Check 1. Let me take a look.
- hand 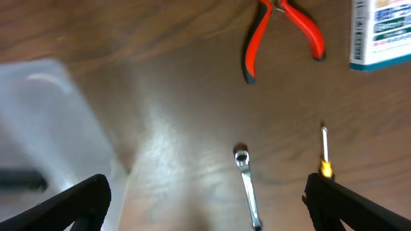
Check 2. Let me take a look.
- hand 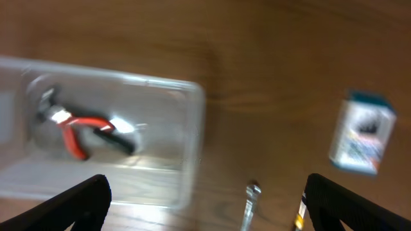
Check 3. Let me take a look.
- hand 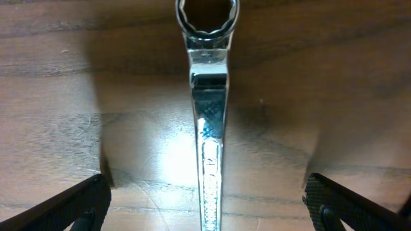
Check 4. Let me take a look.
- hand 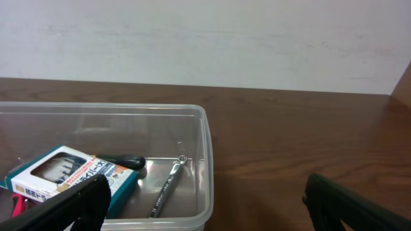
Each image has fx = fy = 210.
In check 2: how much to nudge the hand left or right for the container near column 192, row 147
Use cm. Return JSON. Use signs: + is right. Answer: {"right_cm": -2.3}
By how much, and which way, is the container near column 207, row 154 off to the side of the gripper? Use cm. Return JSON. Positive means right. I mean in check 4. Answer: {"right_cm": 0.3}
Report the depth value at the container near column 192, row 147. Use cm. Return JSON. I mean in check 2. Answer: {"answer_cm": 39.0}
